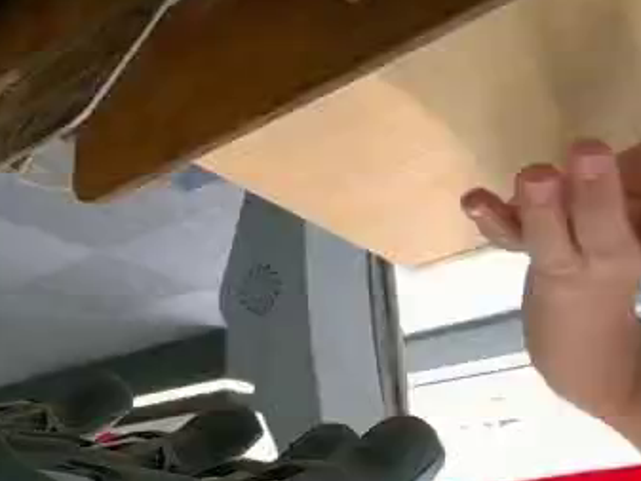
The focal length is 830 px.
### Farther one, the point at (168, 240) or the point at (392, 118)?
point at (168, 240)

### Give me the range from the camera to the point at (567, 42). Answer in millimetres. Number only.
423

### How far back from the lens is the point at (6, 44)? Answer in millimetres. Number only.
194

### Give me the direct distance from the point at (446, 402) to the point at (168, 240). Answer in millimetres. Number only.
2181

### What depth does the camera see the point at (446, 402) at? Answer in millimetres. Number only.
4265

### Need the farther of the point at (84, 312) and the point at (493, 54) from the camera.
point at (84, 312)

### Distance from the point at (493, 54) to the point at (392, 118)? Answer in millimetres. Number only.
71

